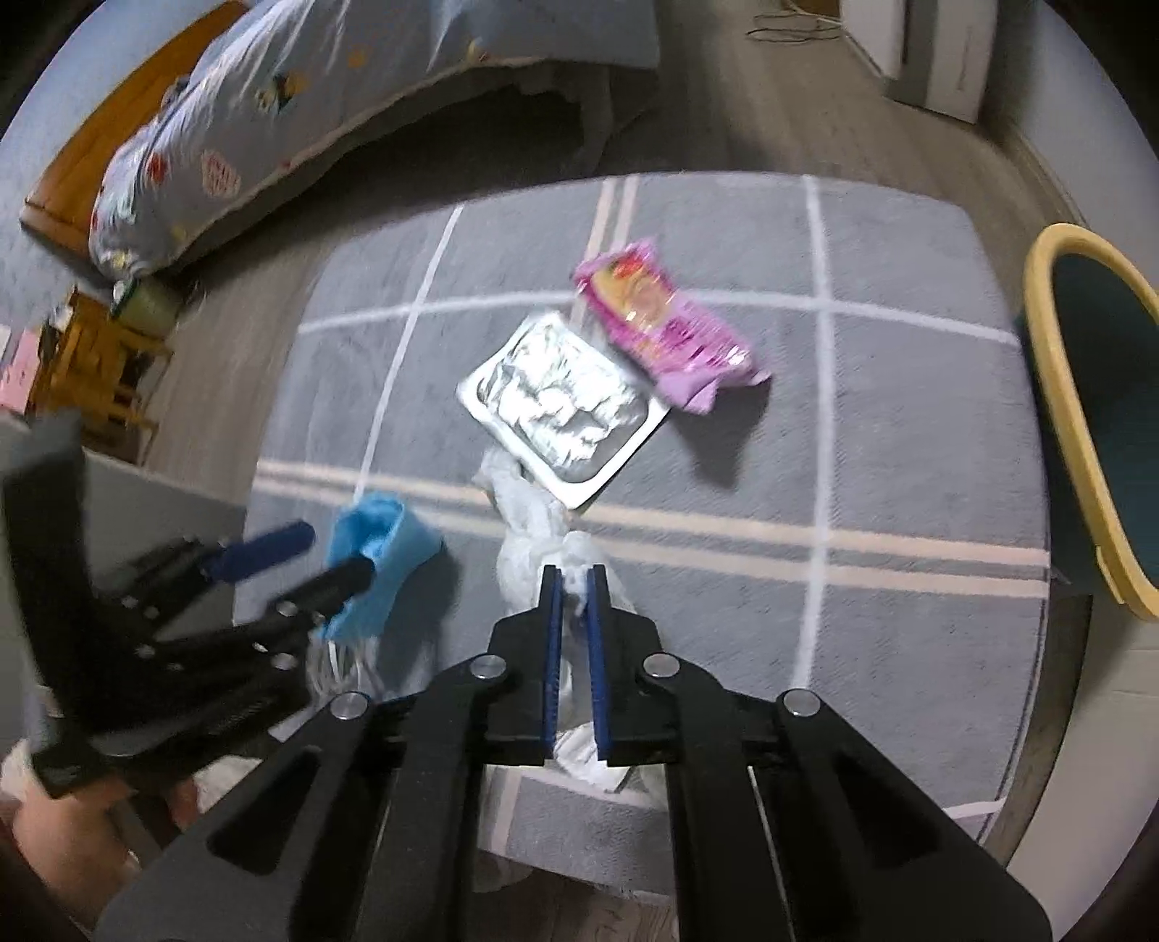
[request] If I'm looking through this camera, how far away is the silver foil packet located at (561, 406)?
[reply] roughly 8.3 in
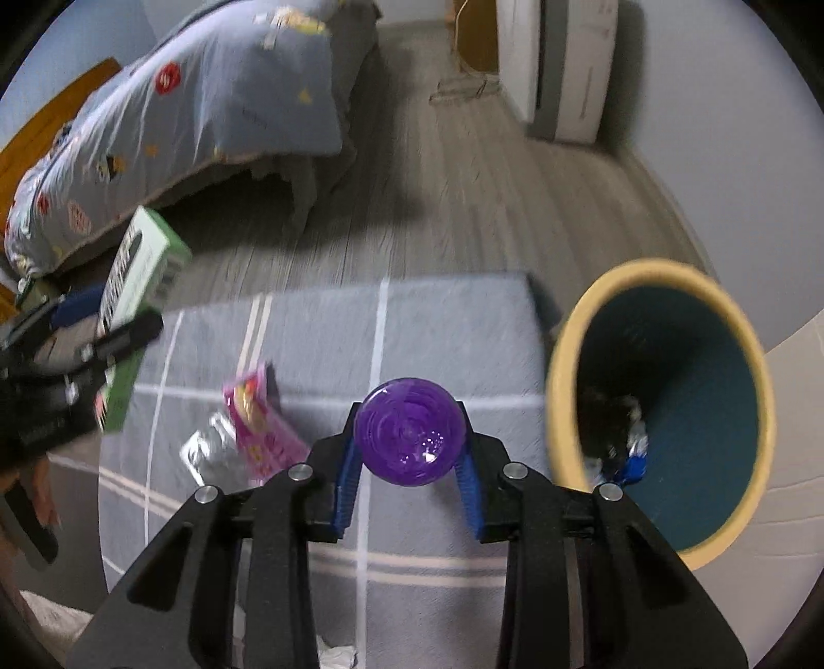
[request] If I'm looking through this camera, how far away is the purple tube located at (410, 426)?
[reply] roughly 3.6 in
